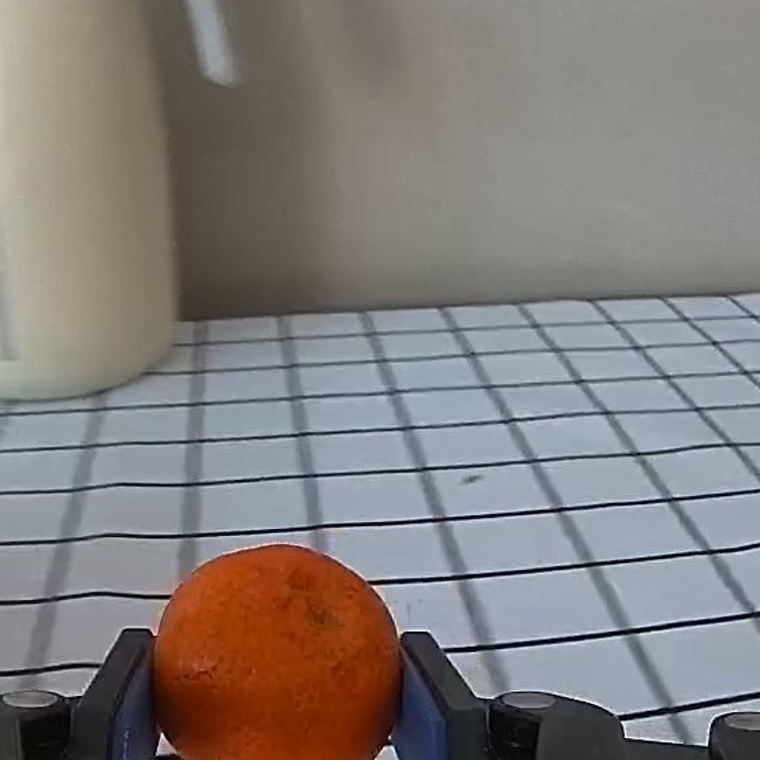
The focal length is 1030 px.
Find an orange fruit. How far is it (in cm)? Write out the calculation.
Pixel: (275, 671)
Opposite edges: (152, 673), (399, 673)
Span in pixels = 399 − 152 = 247 px
Actual span ≈ 3.3 cm
Depth = focal length × actual span ÷ span in pixels = 1030 × 3.3 ÷ 247 = 13.8 cm
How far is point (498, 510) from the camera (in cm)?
39.4
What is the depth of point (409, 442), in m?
0.452
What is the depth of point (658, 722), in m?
0.275
